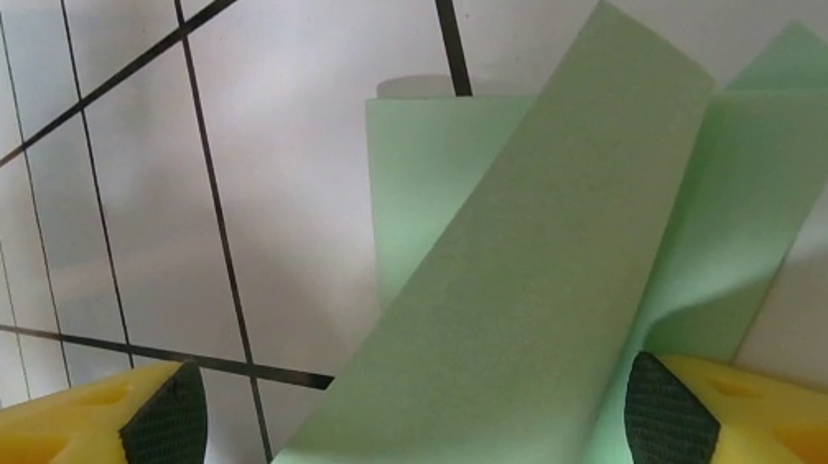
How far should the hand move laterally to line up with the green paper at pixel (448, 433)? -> To line the gripper up with the green paper at pixel (448, 433), it needs to move 0.004 m to the right.
